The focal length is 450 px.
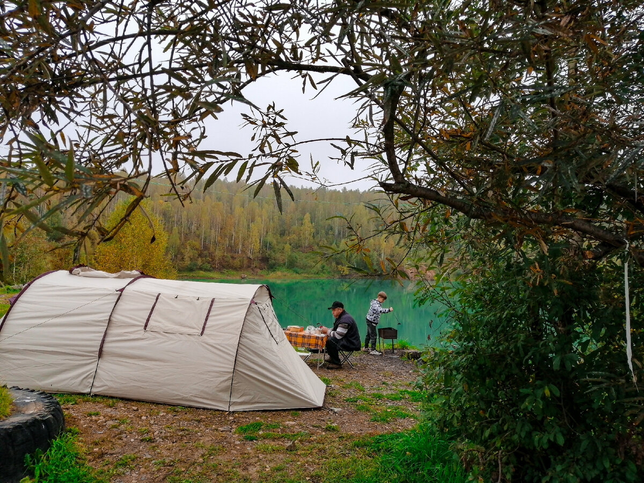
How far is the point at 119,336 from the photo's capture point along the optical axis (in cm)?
536

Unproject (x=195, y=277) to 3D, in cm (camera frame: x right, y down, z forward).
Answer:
(-1068, 306, 3791)

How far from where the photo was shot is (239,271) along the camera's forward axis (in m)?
45.7

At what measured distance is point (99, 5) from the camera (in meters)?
0.83

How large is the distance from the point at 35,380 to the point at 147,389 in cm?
135

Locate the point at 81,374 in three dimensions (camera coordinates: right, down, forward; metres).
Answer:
(-2.83, 1.57, 5.29)

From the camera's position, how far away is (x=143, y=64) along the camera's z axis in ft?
3.51

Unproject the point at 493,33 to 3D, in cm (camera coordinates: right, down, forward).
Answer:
(39, -48, 103)

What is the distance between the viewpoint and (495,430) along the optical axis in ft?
7.45

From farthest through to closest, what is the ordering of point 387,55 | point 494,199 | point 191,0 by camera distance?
point 494,199, point 191,0, point 387,55

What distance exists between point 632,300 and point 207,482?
3.19 m

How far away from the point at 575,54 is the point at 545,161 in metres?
0.86

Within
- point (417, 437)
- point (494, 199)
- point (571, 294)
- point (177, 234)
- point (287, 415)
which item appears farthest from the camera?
point (177, 234)

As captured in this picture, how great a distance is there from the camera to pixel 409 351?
980 cm

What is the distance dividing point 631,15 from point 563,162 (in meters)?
1.06

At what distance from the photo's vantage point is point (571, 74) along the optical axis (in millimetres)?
1629

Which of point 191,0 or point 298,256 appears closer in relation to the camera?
point 191,0

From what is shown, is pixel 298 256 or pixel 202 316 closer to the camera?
pixel 202 316

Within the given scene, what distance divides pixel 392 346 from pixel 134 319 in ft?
22.4

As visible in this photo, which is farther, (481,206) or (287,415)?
(287,415)

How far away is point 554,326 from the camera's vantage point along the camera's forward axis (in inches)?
84.0

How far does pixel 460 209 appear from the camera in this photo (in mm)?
1249

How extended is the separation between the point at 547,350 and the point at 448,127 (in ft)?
3.66
